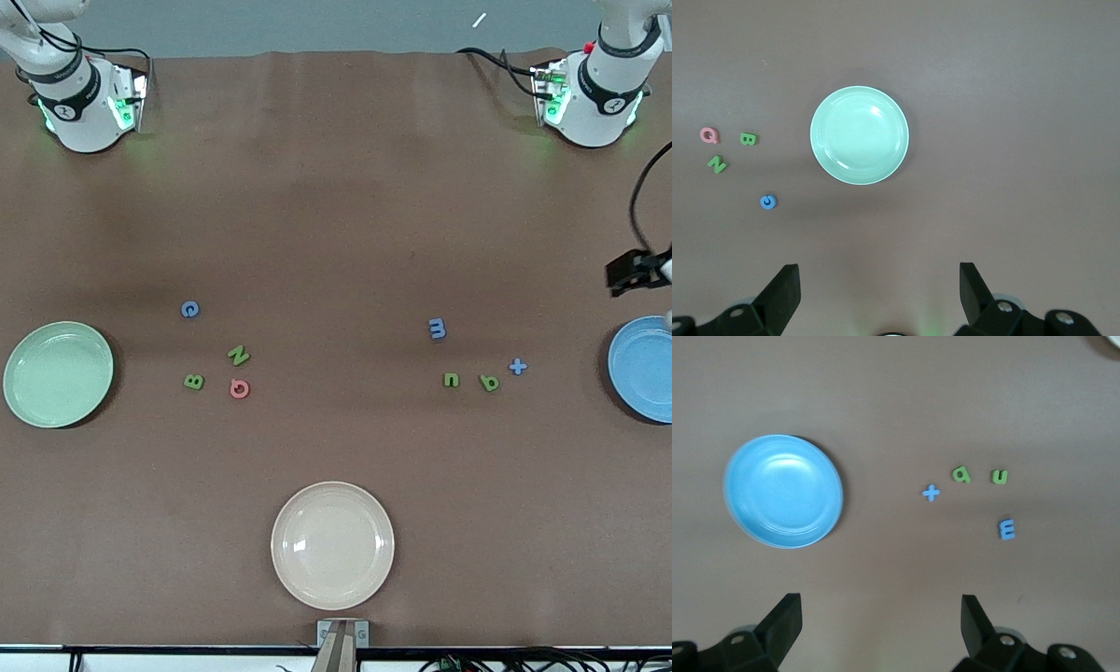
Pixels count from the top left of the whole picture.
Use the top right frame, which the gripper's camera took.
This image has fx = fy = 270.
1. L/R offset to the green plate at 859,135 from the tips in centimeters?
left: 6.5 cm
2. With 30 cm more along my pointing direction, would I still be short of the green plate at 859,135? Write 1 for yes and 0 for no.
1
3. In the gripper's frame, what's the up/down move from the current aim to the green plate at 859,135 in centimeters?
up: 8.3 cm
